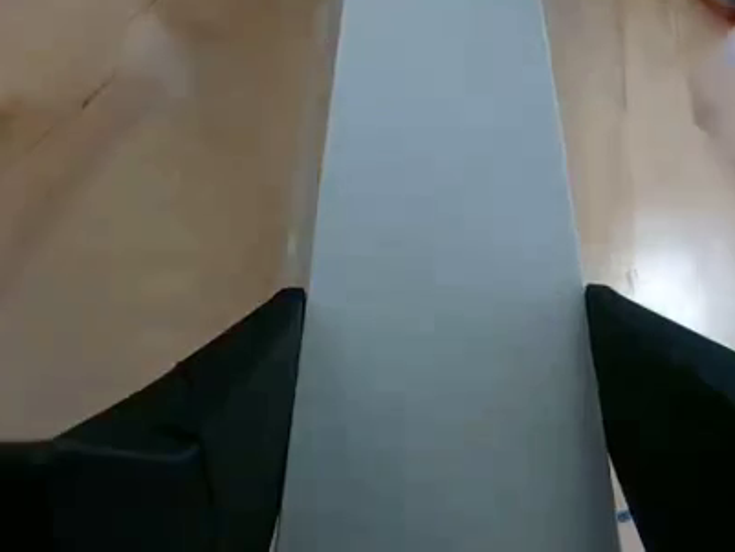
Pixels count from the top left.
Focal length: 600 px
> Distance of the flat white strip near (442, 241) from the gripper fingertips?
1.8 centimetres.
